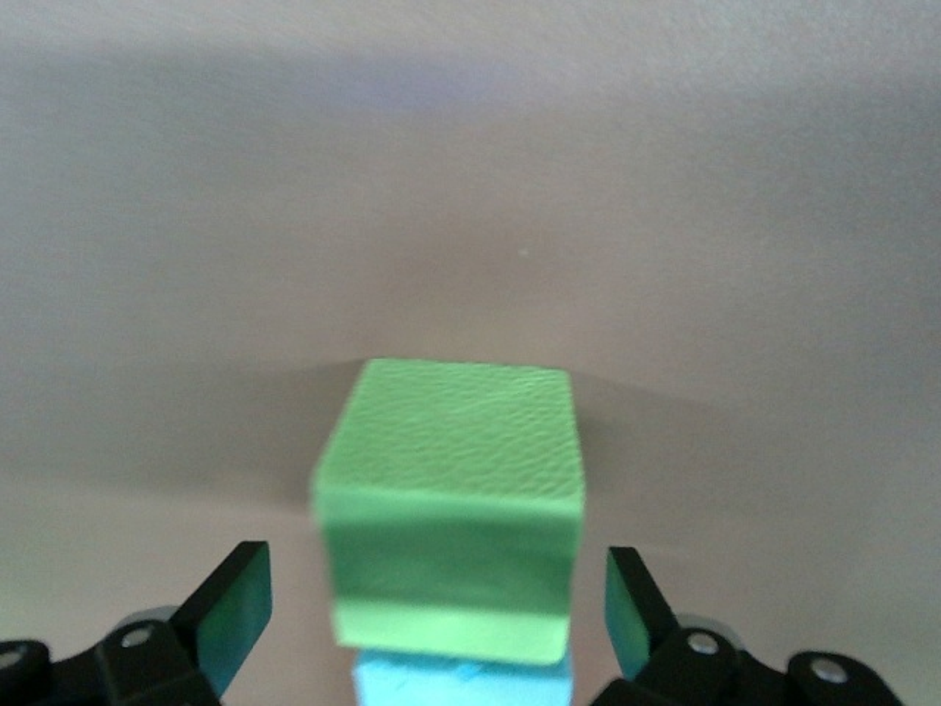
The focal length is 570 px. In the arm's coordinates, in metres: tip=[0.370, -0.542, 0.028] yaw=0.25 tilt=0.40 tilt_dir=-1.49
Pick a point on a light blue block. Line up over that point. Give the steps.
Light blue block: pixel (459, 684)
Where the gripper would land: (439, 574)
Error right in the image: about 0.007 m
Error up in the image: about -0.018 m
Image right, in the arm's axes = (cos(yaw), sin(yaw)) = (cos(0.25), sin(0.25)) = (0.969, 0.247)
Image up, in the arm's axes = (-sin(yaw), cos(yaw)) = (-0.247, 0.969)
Move = error right * image right + error up * image up = 0.007 * (0.969, 0.247) + (-0.018) * (-0.247, 0.969) = (0.011, -0.016) m
Target = tip + move = (0.370, -0.542) + (0.011, -0.016) = (0.381, -0.558) m
Distance to move = sqrt(0.011^2 + (-0.016)^2) = 0.019 m
Lined up already (within 0.02 m)? 0.019 < 0.02, so yes
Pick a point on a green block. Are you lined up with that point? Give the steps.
Green block: pixel (449, 478)
Where the gripper would land: (439, 574)
Error right in the image: about 0.007 m
Error up in the image: about 0.051 m
Image right, in the arm's axes = (cos(yaw), sin(yaw)) = (cos(0.25), sin(0.25)) = (0.969, 0.247)
Image up, in the arm's axes = (-sin(yaw), cos(yaw)) = (-0.247, 0.969)
Move = error right * image right + error up * image up = 0.007 * (0.969, 0.247) + 0.051 * (-0.247, 0.969) = (-0.006, 0.051) m
Target = tip + move = (0.370, -0.542) + (-0.006, 0.051) = (0.364, -0.491) m
Distance to move = sqrt((-0.006)^2 + 0.051^2) = 0.051 m
Lined up (within 0.02 m)? 0.051 >= 0.02, so no
